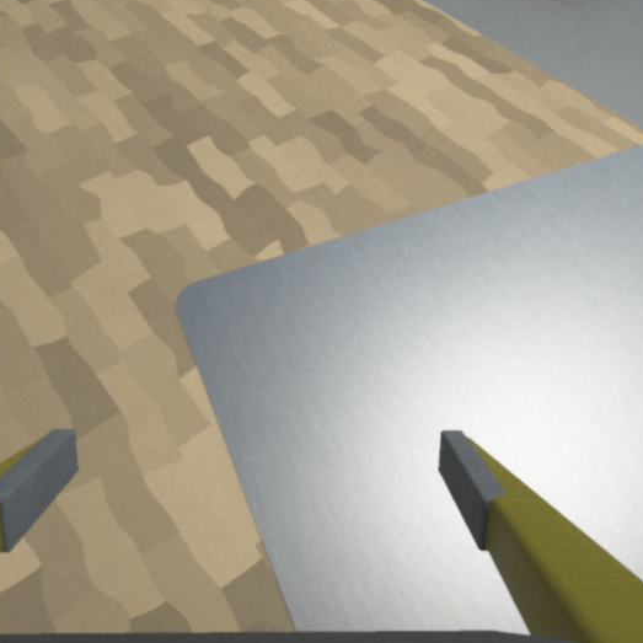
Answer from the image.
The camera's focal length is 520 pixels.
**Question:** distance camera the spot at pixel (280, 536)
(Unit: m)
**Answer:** It's about 0.205 meters away.

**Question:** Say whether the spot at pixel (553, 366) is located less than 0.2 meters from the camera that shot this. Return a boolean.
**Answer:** false

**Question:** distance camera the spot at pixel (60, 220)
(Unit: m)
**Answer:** The spot at pixel (60, 220) sits about 0.292 meters away.

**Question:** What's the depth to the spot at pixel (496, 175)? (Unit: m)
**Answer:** Estimated at 0.336 meters.

